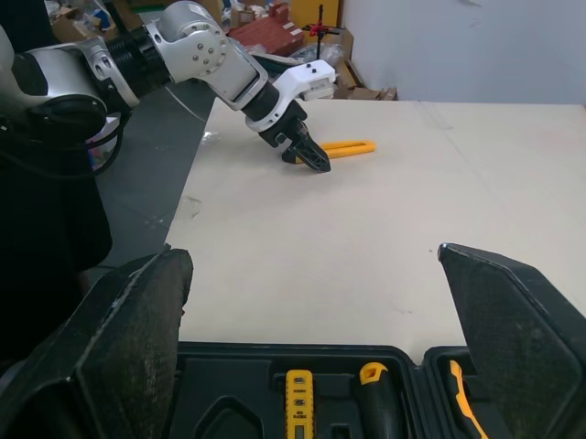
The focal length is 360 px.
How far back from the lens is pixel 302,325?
11.2 inches
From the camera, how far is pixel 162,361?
2.9 inches
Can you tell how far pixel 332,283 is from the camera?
12.6 inches
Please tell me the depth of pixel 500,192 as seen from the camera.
17.3 inches
